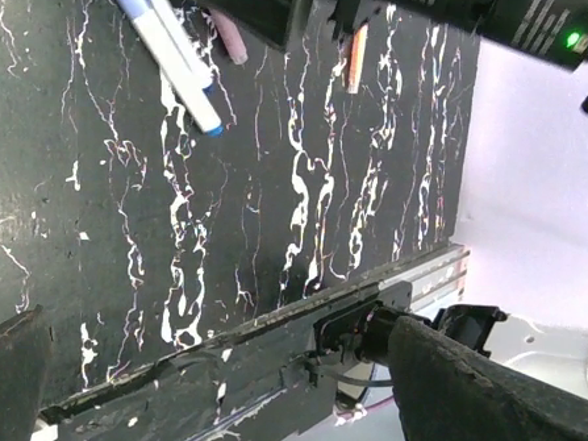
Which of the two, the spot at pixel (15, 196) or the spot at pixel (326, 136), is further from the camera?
spot at pixel (326, 136)
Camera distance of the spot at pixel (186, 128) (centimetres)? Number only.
36.0
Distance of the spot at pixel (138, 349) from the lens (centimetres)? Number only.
35.8
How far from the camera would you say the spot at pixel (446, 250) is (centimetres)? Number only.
79.5
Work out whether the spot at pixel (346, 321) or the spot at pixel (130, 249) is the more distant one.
spot at pixel (346, 321)
